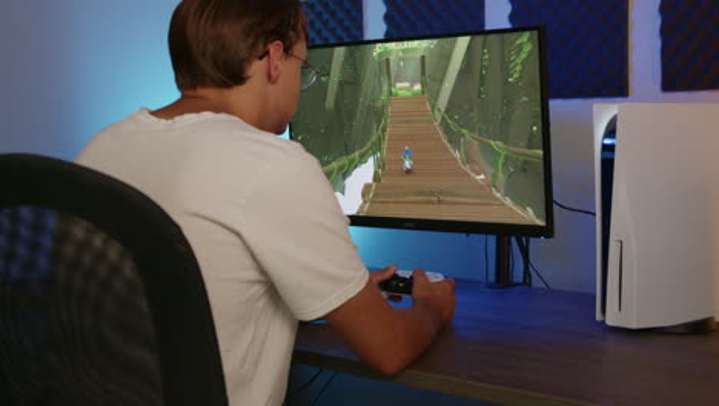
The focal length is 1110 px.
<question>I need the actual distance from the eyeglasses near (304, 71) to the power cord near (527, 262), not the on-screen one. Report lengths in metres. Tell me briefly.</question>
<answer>Just about 0.52 meters.</answer>
